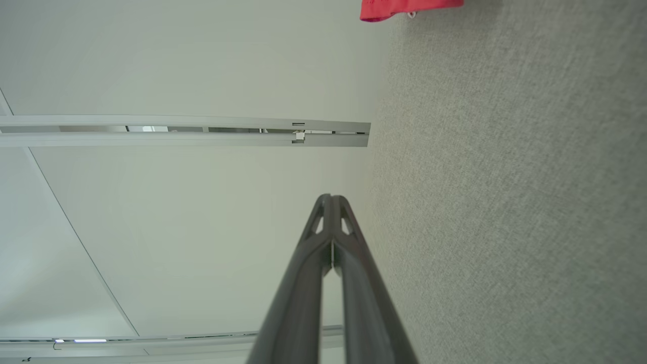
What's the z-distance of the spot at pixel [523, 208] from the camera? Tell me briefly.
13.2 centimeters from the camera.
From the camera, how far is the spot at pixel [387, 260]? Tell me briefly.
Looks like 31.4 centimeters.
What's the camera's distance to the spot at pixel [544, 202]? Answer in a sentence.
I'd estimate 12.0 centimeters.
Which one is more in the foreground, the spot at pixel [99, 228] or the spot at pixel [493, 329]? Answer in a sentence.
The spot at pixel [493, 329] is nearer the lens.
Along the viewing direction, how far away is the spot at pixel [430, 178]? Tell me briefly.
Estimated at 21.6 centimeters.
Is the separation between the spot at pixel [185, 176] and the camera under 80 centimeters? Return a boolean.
true
